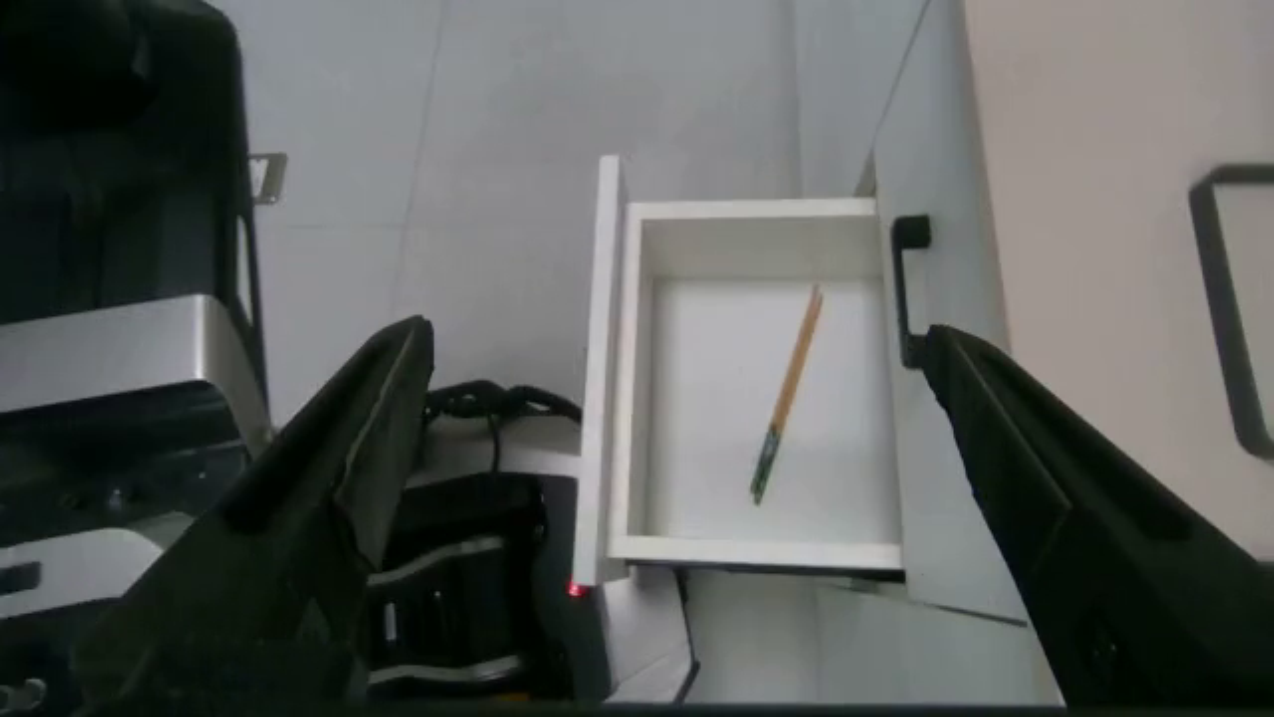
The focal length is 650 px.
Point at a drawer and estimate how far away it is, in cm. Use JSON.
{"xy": [709, 267], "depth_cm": 70.7}
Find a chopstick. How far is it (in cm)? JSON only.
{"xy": [817, 291], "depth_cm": 72.3}
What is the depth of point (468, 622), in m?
0.855
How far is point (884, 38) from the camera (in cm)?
50.6
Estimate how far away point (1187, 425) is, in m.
0.271
